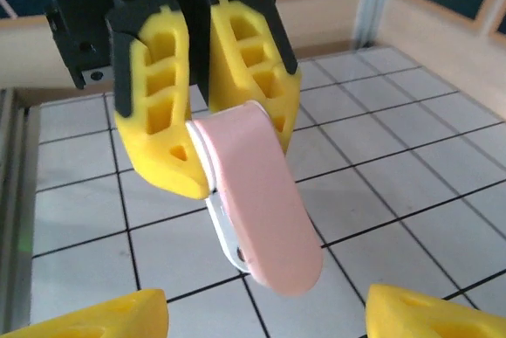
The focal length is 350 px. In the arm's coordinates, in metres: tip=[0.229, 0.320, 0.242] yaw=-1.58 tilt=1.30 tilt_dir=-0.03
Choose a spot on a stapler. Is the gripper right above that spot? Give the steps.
Stapler: at (263, 214)
Where the gripper would land: below the image
Gap right in the image ≈ 0.000 m
Gap up in the image ≈ 0.025 m
Image right, in the arm's axes = (cos(yaw), sin(yaw)) = (cos(-1.58), sin(-1.58)) = (-0.009, -1.000)
Image up, in the arm's axes = (-sin(yaw), cos(yaw)) = (1.000, -0.009)
Move = gap right × image right + gap up × image up = 0.000 × (-0.009, -1.000) + 0.025 × (1.000, -0.009) = (0.025, 0.000) m
Goal = tip + move = (0.229, 0.320) + (0.025, 0.000) = (0.254, 0.320) m
Distance to move = √(0.025² + 0.000²) = 0.025 m
Lined up (within 0.02 m)? 0.025 ≥ 0.02, so no
